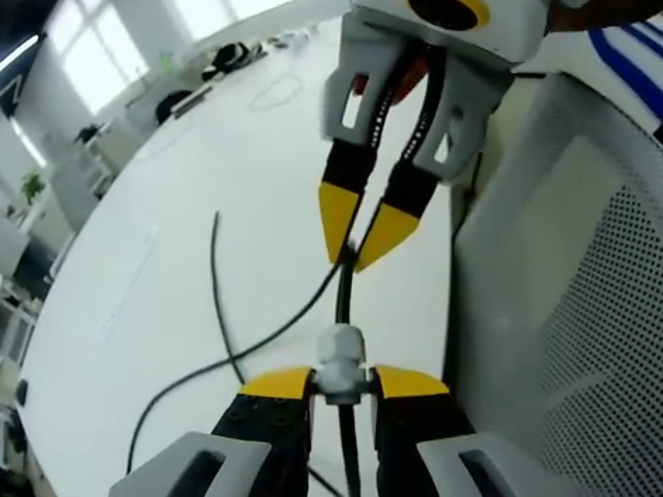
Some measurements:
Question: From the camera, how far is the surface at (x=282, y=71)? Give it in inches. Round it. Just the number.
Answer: 38

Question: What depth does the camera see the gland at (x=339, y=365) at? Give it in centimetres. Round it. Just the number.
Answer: 11

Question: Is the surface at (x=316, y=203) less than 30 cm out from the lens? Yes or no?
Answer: No.

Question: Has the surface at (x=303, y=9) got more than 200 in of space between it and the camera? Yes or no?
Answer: No.

